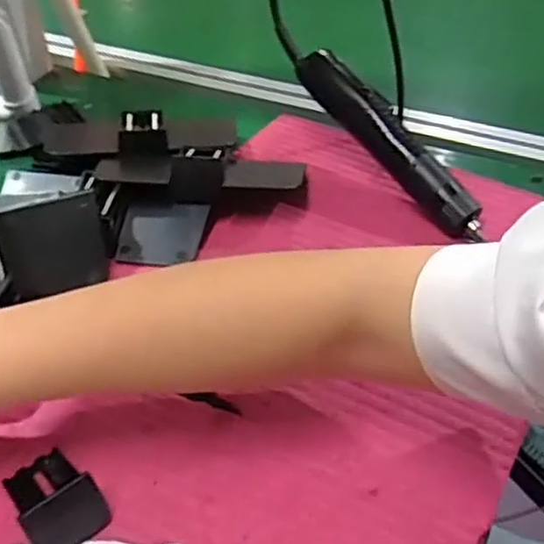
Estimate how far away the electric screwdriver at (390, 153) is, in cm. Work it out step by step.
Edges: (303, 56), (480, 237)
True size across the line of sight ~ 20.6 cm
Size in the image = sqrt((480 - 303)**2 + (237 - 56)**2) = 253 px
Focal length ~ 680 px
Depth = focal length * true size / size in the image = 680 * 20.6 / 253 = 55.4 cm
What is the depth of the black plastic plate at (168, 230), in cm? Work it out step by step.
Edges: (119, 232), (204, 232)
True size across the line of sight ~ 6.6 cm
Size in the image = 204 - 119 = 85 px
Depth = focal length * true size / size in the image = 680 * 6.6 / 85 = 52.8 cm
